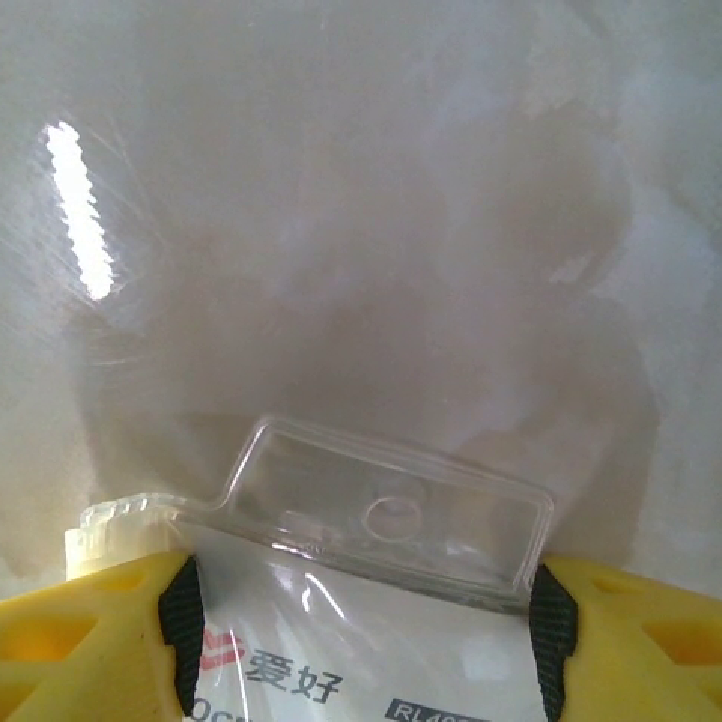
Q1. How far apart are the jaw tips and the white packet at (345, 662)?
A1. 0.5 inches.

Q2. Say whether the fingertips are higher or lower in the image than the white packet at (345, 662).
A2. Higher.

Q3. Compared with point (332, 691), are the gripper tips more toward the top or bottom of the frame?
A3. Top.

